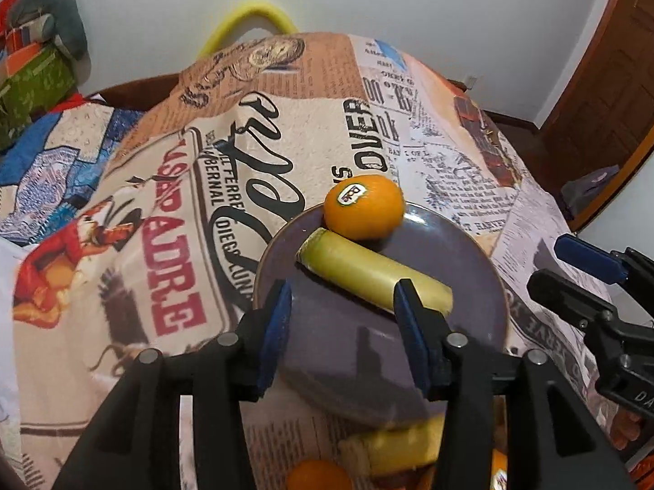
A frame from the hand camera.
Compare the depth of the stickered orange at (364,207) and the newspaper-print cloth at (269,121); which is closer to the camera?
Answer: stickered orange
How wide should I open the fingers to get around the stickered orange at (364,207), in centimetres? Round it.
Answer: 6
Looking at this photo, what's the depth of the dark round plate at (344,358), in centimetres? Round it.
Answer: 16
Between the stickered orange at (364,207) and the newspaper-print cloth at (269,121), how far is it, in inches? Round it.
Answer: 7
